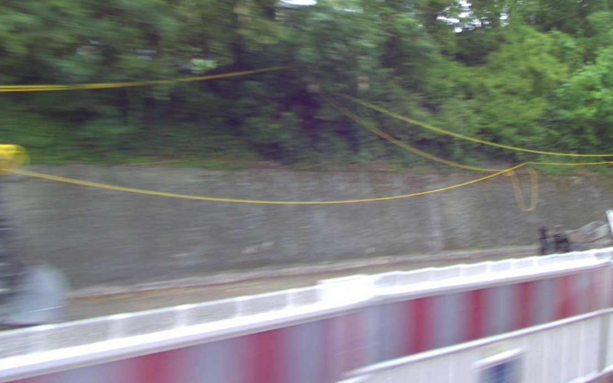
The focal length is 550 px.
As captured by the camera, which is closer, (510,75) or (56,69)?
(56,69)

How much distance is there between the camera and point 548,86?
52.7 ft

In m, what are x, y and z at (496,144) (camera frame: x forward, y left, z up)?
(15.38, -5.40, 1.29)

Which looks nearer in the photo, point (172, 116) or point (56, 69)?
point (56, 69)

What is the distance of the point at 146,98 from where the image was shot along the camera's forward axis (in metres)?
10.5

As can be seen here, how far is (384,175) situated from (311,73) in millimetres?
3218

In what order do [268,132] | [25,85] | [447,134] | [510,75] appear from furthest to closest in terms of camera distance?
[510,75]
[447,134]
[268,132]
[25,85]

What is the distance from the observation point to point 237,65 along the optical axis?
1229cm

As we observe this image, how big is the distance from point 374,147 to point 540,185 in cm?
579

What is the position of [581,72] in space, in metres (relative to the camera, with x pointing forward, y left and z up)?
(16.83, -8.64, 3.58)

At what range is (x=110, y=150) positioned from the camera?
9869 millimetres

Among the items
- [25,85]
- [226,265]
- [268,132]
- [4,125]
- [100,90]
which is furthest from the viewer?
[268,132]

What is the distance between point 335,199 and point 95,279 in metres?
5.26

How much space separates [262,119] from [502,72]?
8.28 meters

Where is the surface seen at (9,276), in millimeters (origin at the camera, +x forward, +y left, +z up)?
(7127, 3708, -1024)

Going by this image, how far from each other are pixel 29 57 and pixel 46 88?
0.85m

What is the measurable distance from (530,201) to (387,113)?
530 cm

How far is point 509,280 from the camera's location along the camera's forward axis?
1069 cm

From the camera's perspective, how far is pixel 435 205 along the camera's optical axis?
13.7m

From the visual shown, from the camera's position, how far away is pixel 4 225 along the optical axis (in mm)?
7167

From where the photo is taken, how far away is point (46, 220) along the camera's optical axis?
8880mm

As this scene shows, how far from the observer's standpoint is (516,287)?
34.4 feet

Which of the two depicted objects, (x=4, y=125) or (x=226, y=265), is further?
(x=226, y=265)
